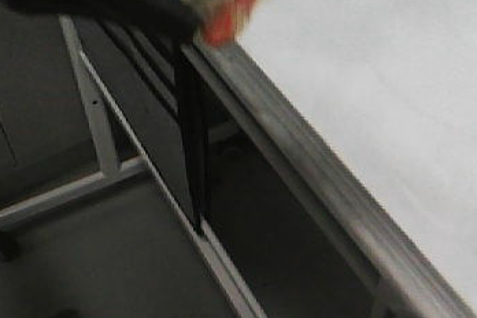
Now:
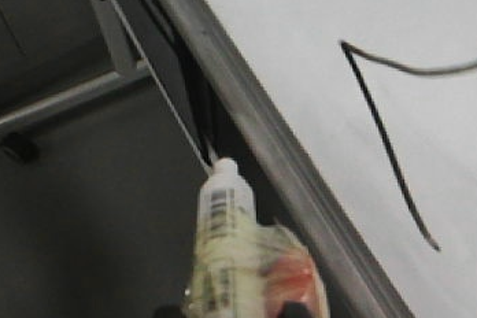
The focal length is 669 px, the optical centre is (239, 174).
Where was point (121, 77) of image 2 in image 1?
[106, 177]
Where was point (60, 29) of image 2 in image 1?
[52, 131]
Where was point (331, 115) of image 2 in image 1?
[338, 111]
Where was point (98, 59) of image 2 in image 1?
[85, 163]
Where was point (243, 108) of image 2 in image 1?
[264, 117]
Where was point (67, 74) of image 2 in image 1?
[55, 175]
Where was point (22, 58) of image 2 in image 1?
[13, 158]
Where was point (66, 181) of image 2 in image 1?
[49, 278]
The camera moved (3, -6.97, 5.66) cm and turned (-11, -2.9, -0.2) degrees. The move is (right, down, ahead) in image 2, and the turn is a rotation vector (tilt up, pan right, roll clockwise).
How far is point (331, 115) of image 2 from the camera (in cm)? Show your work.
Same point in image 1: (338, 111)
Lens distortion: small
Without the rotation = (338, 111) rotated by (11, 2.9, 0.2) degrees = (378, -23)
Shift in y = -23 − 115 = -138 px
Pixels from centre = -23 − 174 = -197 px
Depth = (focal length × move down − pixels from centre × move ahead) ÷ shift = (669 × (-6.97) − (-197) × 5.66) ÷ (-138) = (-4662.93 − (-1115.02)) ÷ (-138) = -3547.91 ÷ (-138) = 25.7 cm
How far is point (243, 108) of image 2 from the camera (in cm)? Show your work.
Same point in image 1: (264, 117)
Lens distortion: small
Without the rotation = (264, 117) rotated by (11, 2.9, 0.2) degrees = (300, -16)
Shift in y = -16 − 108 = -124 px
Pixels from centre = -16 − 174 = -190 px
Depth = (focal length × move down − pixels from centre × move ahead) ÷ shift = (669 × (-6.97) − (-190) × 5.66) ÷ (-124) = (-4662.93 − (-1075.4)) ÷ (-124) = -3587.53 ÷ (-124) = 28.9 cm
